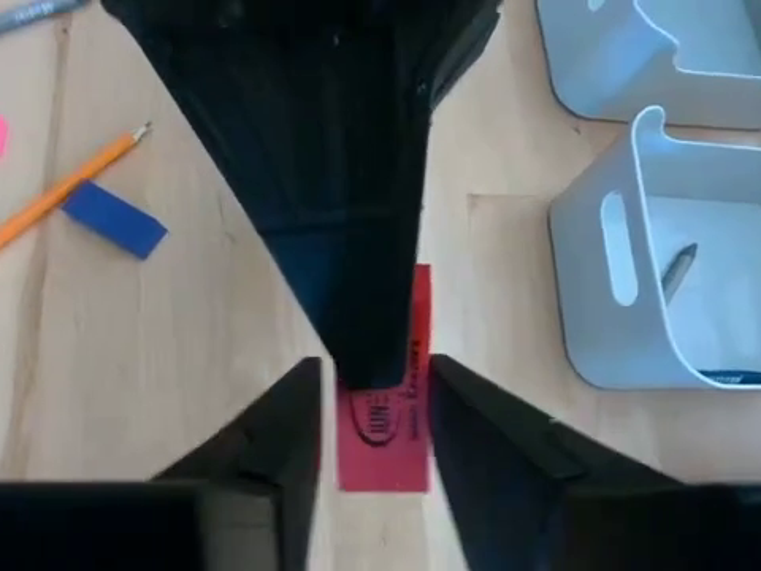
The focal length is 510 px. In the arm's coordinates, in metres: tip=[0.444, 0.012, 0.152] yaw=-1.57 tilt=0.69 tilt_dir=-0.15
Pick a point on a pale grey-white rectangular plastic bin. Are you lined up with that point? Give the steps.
Pale grey-white rectangular plastic bin: at (671, 192)
Going straight down, the gripper lands at: (371, 375)
Offset right in the picture ≈ 0.235 m
Offset up in the picture ≈ 0.146 m
Picture right, in the arm's axes = (cos(yaw), sin(yaw)) = (cos(-1.57), sin(-1.57)) = (0.001, -1.000)
Picture up, in the arm's axes = (-sin(yaw), cos(yaw)) = (1.000, 0.001)
Move = offset right · picture right + offset up · picture up = 0.235 · (0.001, -1.000) + 0.146 · (1.000, 0.001) = (0.146, -0.235) m
Goal = tip + move = (0.444, 0.012) + (0.146, -0.235) = (0.590, -0.223) m
Length of the move = √(0.146² + (-0.235)²) = 0.277 m
Lined up (within 0.02 m)? 0.277 ≥ 0.02, so no
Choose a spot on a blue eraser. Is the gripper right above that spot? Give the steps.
Blue eraser: at (103, 213)
Going straight down, the gripper lands at: (371, 375)
Offset right in the picture ≈ -0.108 m
Offset up in the picture ≈ 0.103 m
Picture right, in the arm's axes = (cos(yaw), sin(yaw)) = (cos(-1.57), sin(-1.57)) = (0.001, -1.000)
Picture up, in the arm's axes = (-sin(yaw), cos(yaw)) = (1.000, 0.001)
Move = offset right · picture right + offset up · picture up = -0.108 · (0.001, -1.000) + 0.103 · (1.000, 0.001) = (0.103, 0.108) m
Goal = tip + move = (0.444, 0.012) + (0.103, 0.108) = (0.547, 0.120) m
Length of the move = √(0.103² + 0.108²) = 0.149 m
Lined up (within 0.02 m)? 0.149 ≥ 0.02, so no
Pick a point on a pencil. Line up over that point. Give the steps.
Pencil: at (22, 221)
Going straight down, the gripper lands at: (371, 375)
Offset right in the picture ≈ -0.147 m
Offset up in the picture ≈ 0.096 m
Picture right, in the arm's axes = (cos(yaw), sin(yaw)) = (cos(-1.57), sin(-1.57)) = (0.001, -1.000)
Picture up, in the arm's axes = (-sin(yaw), cos(yaw)) = (1.000, 0.001)
Move = offset right · picture right + offset up · picture up = -0.147 · (0.001, -1.000) + 0.096 · (1.000, 0.001) = (0.096, 0.147) m
Goal = tip + move = (0.444, 0.012) + (0.096, 0.147) = (0.540, 0.159) m
Length of the move = √(0.096² + 0.147²) = 0.176 m
Lined up before the move (within 0.02 m)? 0.176 ≥ 0.02, so no
